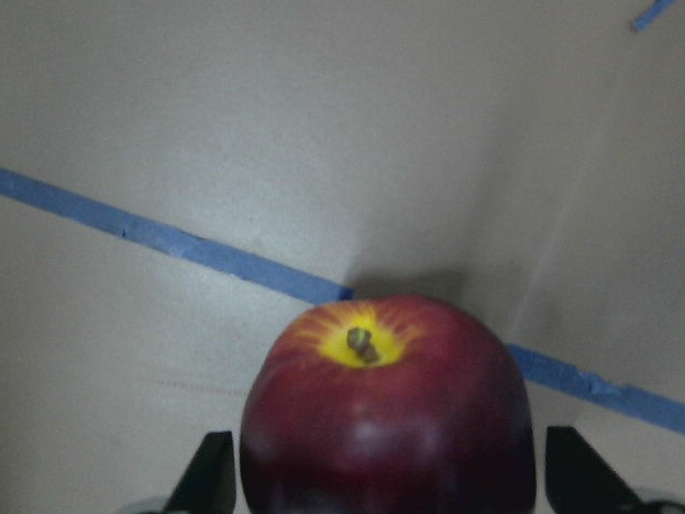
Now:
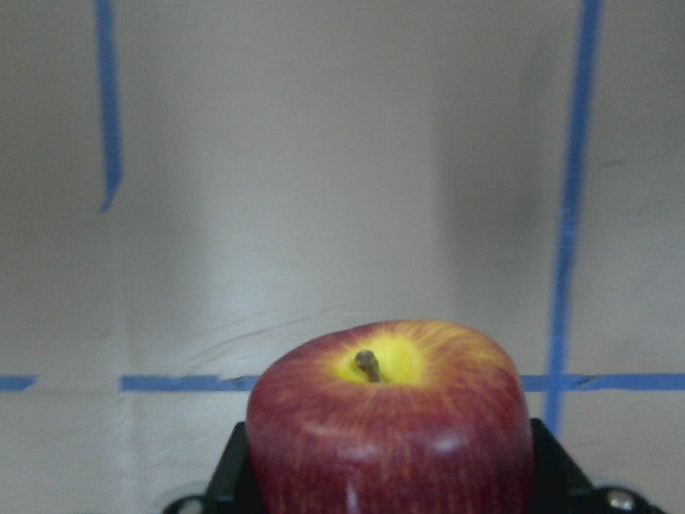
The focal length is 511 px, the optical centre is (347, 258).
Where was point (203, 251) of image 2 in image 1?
out of view
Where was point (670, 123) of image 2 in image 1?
out of view
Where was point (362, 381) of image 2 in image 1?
moved
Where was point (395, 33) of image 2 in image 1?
out of view
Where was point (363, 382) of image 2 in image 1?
moved
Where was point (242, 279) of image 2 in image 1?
out of view
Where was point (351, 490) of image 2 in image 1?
moved
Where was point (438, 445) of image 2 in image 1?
moved
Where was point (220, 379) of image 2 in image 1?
[684, 412]
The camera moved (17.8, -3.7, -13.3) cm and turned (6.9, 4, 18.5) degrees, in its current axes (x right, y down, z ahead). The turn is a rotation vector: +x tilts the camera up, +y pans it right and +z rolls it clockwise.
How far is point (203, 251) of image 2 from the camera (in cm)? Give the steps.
Match in image 1: out of view, so can't triangulate
Depth ≈ 27.8 cm
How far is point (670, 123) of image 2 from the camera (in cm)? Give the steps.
Match in image 1: out of view, so can't triangulate
Depth ≈ 25.3 cm
